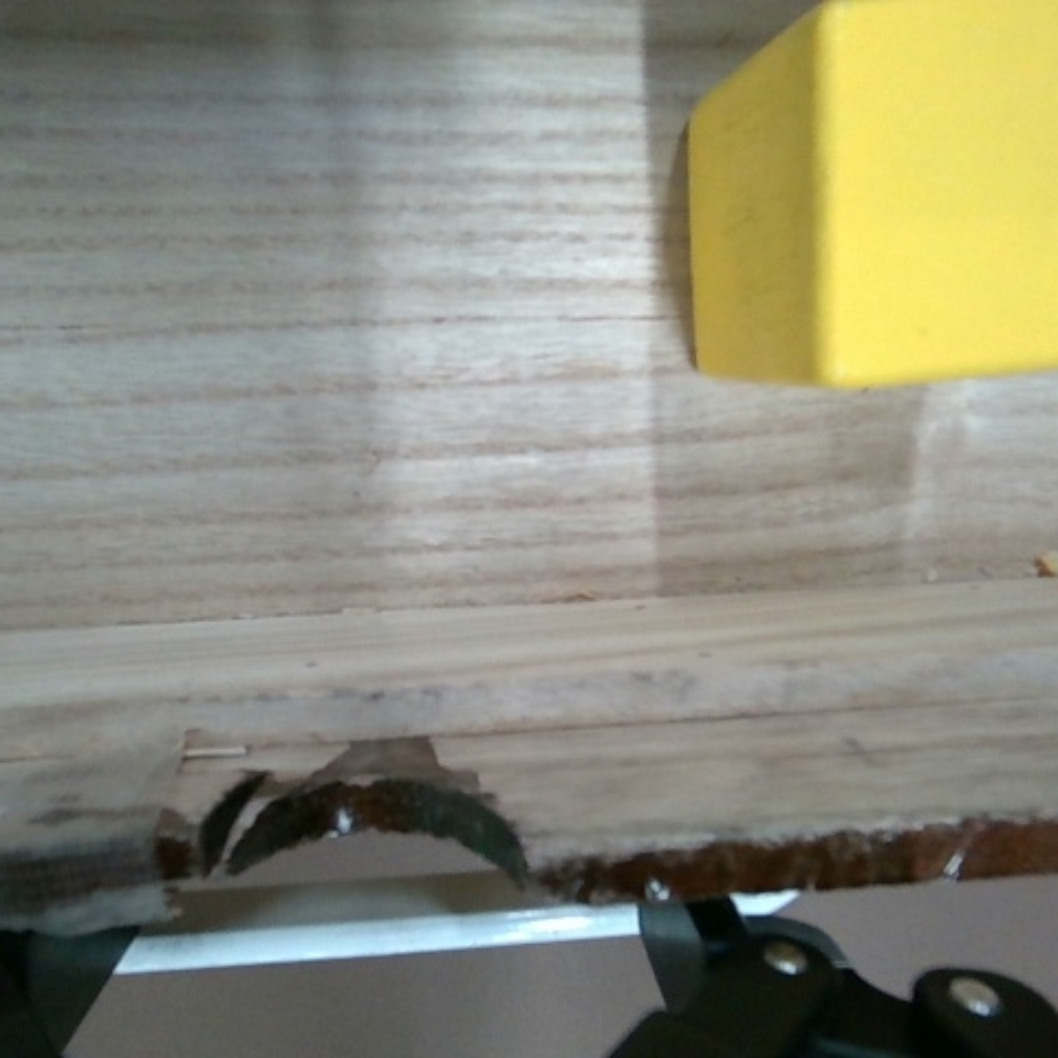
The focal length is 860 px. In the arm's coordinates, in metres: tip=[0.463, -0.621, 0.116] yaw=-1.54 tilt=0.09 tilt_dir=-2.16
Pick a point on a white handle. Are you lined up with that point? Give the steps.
White handle: at (389, 929)
Going straight down, the gripper lands at: (387, 861)
Gap right in the image ≈ 0.000 m
Gap up in the image ≈ -0.008 m
Image right, in the arm's axes = (cos(yaw), sin(yaw)) = (cos(-1.54), sin(-1.54)) = (0.031, -1.000)
Image up, in the arm's axes = (-sin(yaw), cos(yaw)) = (1.000, 0.031)
Move = gap right * image right + gap up * image up = 0.000 * (0.031, -1.000) + (-0.008) * (1.000, 0.031) = (-0.008, 0.000) m
Goal = tip + move = (0.463, -0.621) + (-0.008, 0.000) = (0.455, -0.621) m
Length of the move = sqrt((-0.008)^2 + 0.000^2) = 0.008 m
Lined up (within 0.02 m)? 0.008 < 0.02, so yes
